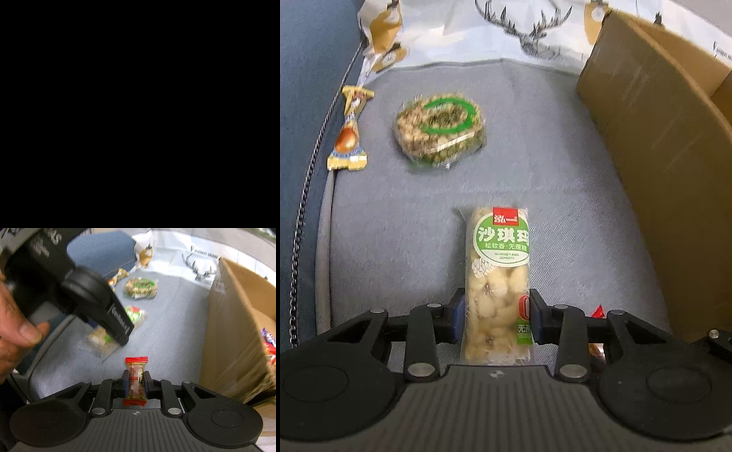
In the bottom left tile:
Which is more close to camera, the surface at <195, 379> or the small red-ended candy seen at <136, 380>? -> the small red-ended candy seen at <136, 380>
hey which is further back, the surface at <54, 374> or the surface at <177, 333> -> the surface at <177, 333>
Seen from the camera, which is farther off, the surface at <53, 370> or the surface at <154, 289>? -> the surface at <154, 289>
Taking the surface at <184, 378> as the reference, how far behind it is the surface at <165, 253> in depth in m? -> 0.269 m
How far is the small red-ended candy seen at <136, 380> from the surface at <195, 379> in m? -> 0.099 m
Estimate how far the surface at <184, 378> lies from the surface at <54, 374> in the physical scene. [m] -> 0.206 m
